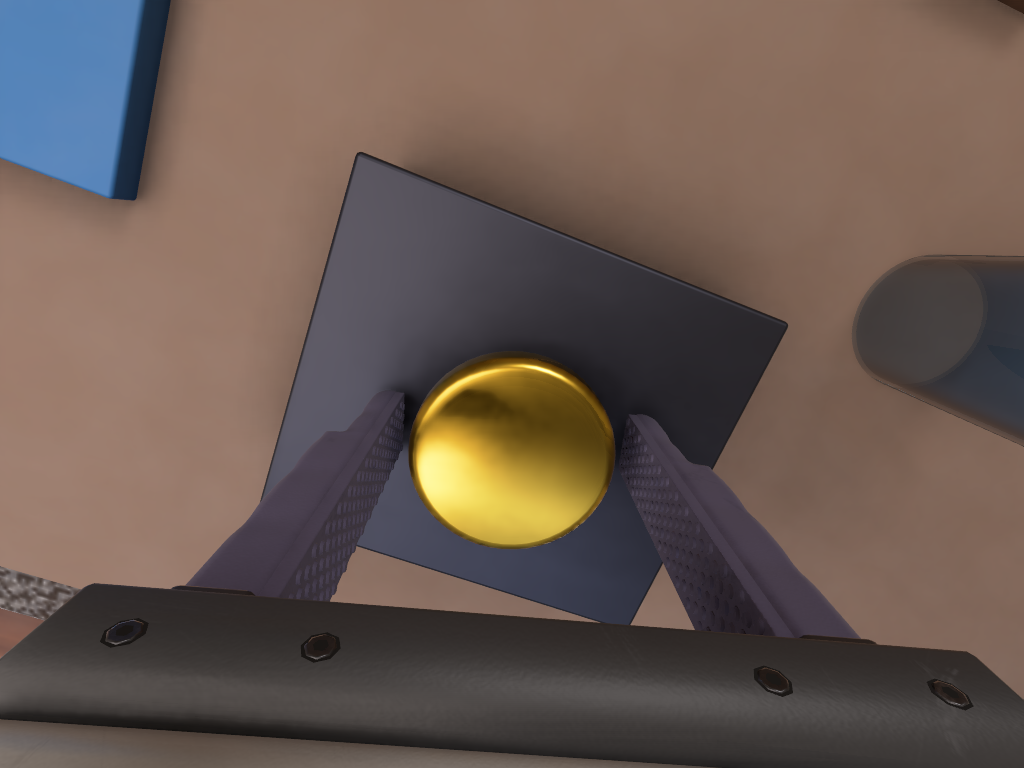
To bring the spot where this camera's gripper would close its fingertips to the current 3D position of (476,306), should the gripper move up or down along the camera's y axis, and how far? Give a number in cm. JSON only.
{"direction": "up", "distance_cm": 4.7}

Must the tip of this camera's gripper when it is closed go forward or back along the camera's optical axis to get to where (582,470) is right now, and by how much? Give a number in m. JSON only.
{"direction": "back", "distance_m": 0.033}

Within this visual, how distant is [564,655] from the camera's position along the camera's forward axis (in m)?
0.069

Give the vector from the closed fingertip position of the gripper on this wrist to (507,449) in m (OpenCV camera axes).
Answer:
(-0.002, 0.003, -0.036)

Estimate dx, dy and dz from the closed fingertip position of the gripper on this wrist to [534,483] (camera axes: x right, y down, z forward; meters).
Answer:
(0.007, 0.015, -0.032)

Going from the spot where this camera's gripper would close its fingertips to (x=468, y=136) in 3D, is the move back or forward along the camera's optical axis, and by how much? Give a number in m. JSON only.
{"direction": "forward", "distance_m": 0.026}

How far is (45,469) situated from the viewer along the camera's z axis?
275 millimetres

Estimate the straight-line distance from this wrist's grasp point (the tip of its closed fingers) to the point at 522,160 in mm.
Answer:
123

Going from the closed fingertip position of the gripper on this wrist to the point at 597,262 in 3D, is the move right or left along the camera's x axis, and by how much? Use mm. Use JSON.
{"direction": "right", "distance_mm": 30}

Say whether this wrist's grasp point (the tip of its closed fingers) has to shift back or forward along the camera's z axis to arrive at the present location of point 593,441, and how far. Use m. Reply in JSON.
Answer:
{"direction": "back", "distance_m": 0.036}

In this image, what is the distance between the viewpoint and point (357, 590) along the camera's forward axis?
0.299m

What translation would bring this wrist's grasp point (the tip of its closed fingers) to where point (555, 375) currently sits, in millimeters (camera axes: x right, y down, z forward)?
(13, -21, -42)

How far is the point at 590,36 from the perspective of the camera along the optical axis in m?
0.223

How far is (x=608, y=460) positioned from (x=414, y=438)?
0.211ft

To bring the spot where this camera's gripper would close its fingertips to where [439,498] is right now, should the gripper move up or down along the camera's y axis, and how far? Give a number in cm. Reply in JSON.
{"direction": "down", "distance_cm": 2.0}

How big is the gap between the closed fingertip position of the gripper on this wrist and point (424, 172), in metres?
0.125

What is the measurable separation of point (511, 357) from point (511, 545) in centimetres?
6.6

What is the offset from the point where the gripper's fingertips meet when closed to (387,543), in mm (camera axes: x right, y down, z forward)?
(-53, 49, 13)

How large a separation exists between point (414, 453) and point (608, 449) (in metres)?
0.064

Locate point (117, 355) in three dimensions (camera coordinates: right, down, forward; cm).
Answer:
(-19.5, -1.4, 25.9)
